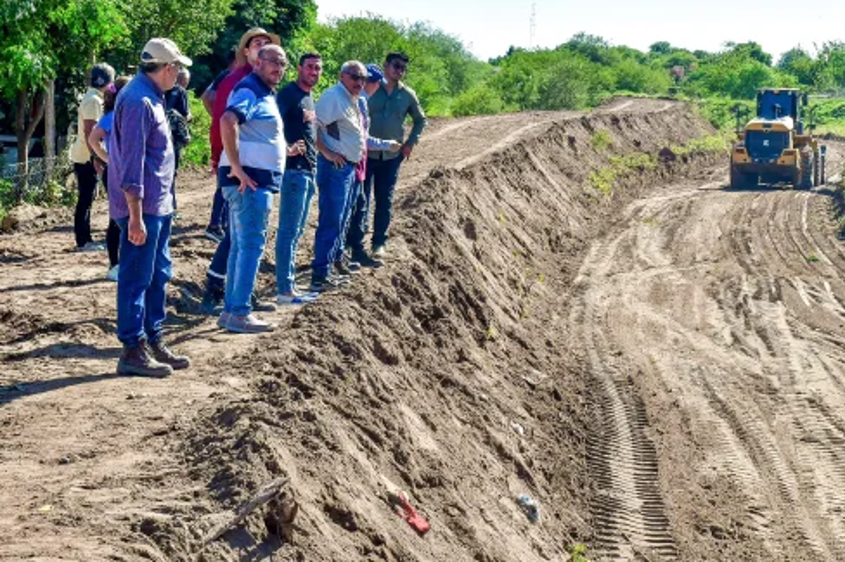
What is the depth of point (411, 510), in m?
6.055
